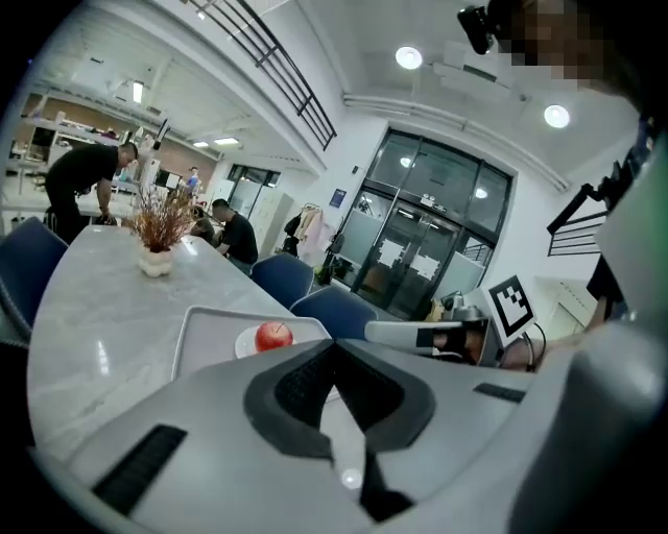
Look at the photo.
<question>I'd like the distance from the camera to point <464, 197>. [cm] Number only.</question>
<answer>289</answer>
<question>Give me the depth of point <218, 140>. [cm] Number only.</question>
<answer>297</answer>
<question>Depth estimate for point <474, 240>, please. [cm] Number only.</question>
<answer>287</answer>
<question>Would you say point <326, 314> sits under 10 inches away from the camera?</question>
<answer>No</answer>
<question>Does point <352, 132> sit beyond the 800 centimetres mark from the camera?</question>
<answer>No</answer>
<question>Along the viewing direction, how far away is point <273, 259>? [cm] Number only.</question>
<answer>98</answer>
